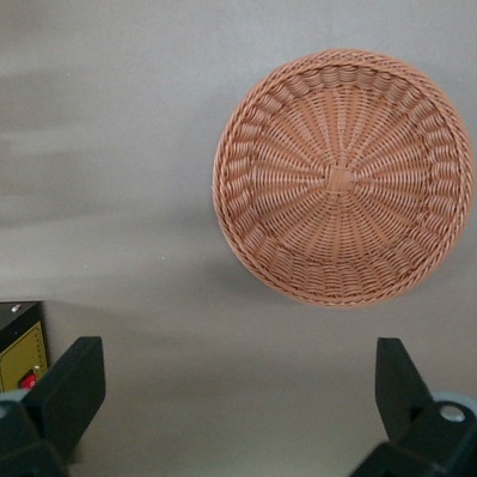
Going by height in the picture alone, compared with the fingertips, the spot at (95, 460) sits lower.
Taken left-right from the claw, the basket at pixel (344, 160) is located 4 inches right.
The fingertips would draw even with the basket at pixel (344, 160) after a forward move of 16 inches.
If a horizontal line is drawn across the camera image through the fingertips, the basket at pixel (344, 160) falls above it.
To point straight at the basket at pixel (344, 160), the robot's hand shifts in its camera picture up.
